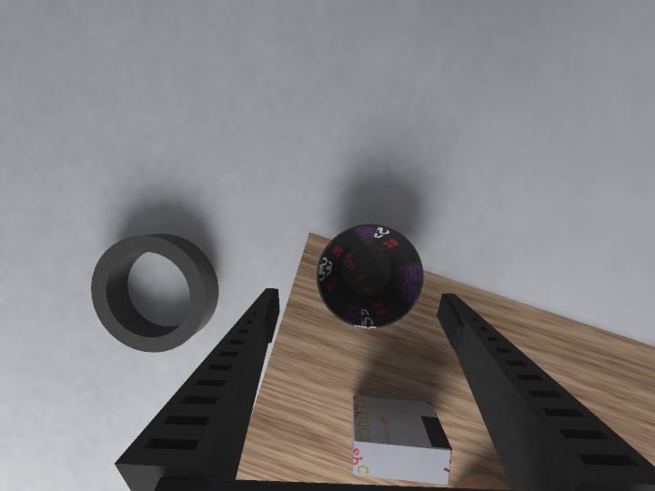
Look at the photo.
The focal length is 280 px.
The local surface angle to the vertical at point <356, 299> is 32°.
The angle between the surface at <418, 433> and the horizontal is 90°.
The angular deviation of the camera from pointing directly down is 7°.
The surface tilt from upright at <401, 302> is 31°.
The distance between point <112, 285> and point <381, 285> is 240 mm.
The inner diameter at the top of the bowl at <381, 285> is 79 mm.
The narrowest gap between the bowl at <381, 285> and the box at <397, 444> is 80 mm.
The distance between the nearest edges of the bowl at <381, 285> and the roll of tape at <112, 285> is 97 mm.
